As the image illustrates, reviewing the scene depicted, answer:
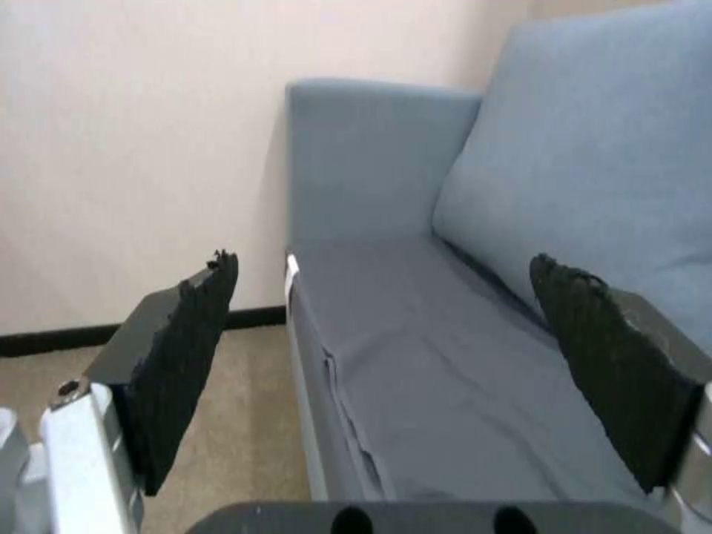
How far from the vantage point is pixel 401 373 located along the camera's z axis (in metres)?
0.503

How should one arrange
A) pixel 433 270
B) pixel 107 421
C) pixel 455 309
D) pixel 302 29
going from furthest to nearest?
pixel 302 29 → pixel 433 270 → pixel 455 309 → pixel 107 421

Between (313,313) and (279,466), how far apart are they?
33.5 centimetres

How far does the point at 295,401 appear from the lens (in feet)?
3.078

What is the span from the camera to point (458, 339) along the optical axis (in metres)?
0.587

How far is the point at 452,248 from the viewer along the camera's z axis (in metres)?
0.931

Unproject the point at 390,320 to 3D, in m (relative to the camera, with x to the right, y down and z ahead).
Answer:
(0.054, 0.065, 0.612)

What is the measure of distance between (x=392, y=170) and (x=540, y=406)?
0.598 metres

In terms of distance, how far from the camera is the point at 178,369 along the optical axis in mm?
90

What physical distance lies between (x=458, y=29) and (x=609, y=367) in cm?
114.5

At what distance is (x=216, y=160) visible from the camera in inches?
38.99

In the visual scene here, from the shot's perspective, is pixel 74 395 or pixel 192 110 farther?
pixel 192 110

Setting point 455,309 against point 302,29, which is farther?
point 302,29

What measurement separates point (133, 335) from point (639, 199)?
2.107ft

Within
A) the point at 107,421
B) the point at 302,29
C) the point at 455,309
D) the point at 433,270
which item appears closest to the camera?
the point at 107,421

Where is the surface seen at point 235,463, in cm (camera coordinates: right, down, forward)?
(-26.8, 31.8, 78.0)

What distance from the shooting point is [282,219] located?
1.093 m

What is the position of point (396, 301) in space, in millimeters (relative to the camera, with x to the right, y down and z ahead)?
(70, 45, 668)

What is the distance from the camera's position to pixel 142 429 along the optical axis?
0.076m

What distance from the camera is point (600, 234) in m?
0.552

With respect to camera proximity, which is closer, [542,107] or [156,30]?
[542,107]

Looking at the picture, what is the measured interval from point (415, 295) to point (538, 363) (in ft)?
0.760

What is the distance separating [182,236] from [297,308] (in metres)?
0.519
